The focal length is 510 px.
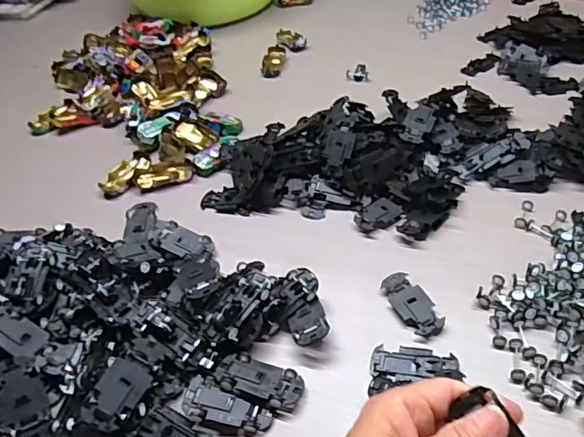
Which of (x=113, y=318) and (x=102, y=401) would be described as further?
(x=113, y=318)

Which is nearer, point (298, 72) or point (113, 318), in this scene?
point (113, 318)

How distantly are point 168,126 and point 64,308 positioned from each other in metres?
0.278

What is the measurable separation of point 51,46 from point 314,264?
0.908 meters

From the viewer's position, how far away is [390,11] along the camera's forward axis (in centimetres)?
84.9

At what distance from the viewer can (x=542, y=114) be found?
1.842 feet

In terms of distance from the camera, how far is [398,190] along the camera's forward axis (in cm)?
50.4

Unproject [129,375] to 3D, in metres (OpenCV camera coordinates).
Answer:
(-0.113, 0.112, 0.376)

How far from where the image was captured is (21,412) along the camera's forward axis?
0.400 metres

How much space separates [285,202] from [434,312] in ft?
0.687

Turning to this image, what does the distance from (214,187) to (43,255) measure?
0.175m

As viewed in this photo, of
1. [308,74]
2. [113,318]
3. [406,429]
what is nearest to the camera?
[406,429]

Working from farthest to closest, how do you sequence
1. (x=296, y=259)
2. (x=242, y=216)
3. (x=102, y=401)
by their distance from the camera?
1. (x=242, y=216)
2. (x=296, y=259)
3. (x=102, y=401)

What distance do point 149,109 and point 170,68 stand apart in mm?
73

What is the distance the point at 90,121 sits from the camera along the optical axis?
2.358ft

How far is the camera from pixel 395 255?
18.26 inches

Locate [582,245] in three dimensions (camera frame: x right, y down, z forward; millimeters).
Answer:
(248, 23, 411)

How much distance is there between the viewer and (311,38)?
2.706 feet

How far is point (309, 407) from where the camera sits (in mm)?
375

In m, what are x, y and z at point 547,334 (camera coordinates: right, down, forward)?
(0.199, 0.091, 0.376)

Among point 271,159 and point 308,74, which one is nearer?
point 271,159

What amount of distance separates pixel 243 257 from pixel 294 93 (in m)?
0.324

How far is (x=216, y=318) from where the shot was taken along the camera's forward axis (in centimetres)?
40.6
